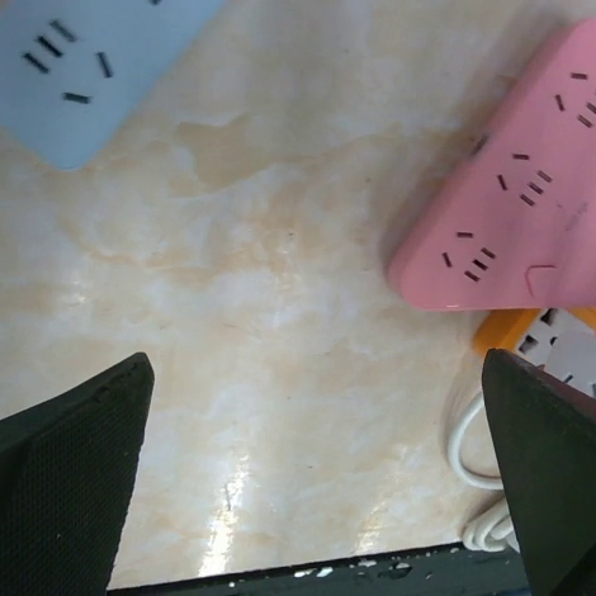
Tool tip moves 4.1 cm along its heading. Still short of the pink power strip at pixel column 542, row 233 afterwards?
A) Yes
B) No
A
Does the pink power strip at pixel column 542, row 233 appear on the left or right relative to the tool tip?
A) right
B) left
A
